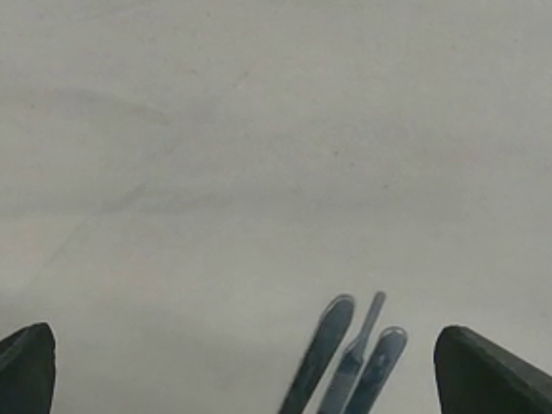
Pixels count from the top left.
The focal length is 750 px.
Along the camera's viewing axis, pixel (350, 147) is 27.3 centimetres out.
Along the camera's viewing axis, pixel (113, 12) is 25.0 centimetres out.
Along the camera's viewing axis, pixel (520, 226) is 28.8 centimetres out.
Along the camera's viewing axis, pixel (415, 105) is 26.6 centimetres out.
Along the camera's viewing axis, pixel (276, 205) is 28.2 centimetres out.
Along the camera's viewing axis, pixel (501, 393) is 10.9 centimetres out.
